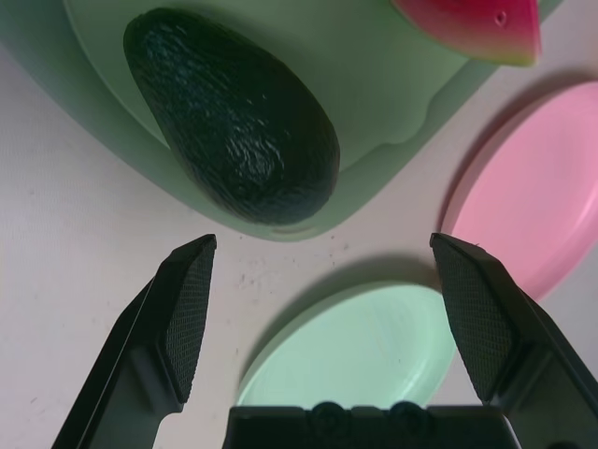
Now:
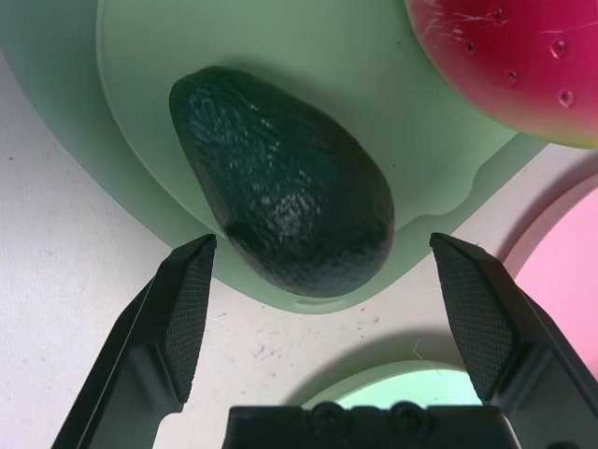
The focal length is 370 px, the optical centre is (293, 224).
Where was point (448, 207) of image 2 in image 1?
[405, 135]
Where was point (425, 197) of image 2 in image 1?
[384, 127]
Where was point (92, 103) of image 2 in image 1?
[61, 35]
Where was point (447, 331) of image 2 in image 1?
[410, 254]
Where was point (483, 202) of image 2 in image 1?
[437, 130]
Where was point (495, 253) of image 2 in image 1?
[450, 180]
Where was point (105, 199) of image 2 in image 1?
[81, 135]
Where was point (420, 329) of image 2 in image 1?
[385, 253]
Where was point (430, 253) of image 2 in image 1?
[391, 181]
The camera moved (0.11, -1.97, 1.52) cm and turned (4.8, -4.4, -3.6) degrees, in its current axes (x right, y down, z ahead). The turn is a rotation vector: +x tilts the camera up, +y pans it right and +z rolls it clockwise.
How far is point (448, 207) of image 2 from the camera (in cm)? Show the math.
Match in image 1: (405, 135)
Lens distortion: small
With the camera's turn undone = (405, 135) rotated by (-4.8, 4.4, 3.6) degrees = (439, 173)
Parallax in y = 173 - 207 = -34 px
Pixels from centre = 173 - 224 = -51 px
Depth = (focal length · move down - pixels from centre · move ahead) / parallax = (370 · (-1.97) - (-51) · 1.52) / (-34) = (-728.9 - (-77.52)) / (-34) = -651.38 / (-34) = 19.2 cm
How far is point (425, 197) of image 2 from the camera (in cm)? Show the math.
Match in image 1: (384, 127)
Lens distortion: small
With the camera's turn undone = (384, 127) rotated by (-4.8, 4.4, 3.6) degrees = (418, 164)
Parallax in y = 164 - 197 = -33 px
Pixels from centre = 164 - 224 = -60 px
Depth = (focal length · move down - pixels from centre · move ahead) / parallax = (370 · (-1.97) - (-60) · 1.52) / (-33) = (-728.9 - (-91.2)) / (-33) = -637.7 / (-33) = 19.3 cm
